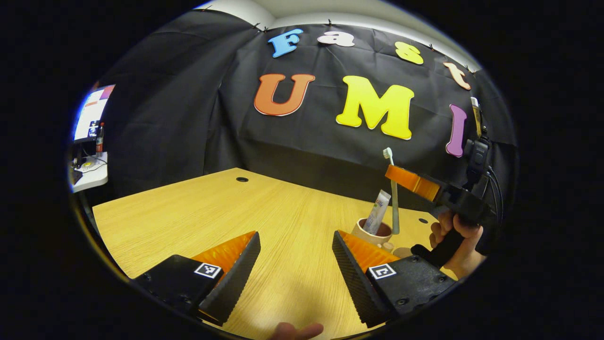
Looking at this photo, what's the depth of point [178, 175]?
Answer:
56.3 cm
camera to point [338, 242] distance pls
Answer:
12.5 cm
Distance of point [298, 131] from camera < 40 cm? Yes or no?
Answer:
no
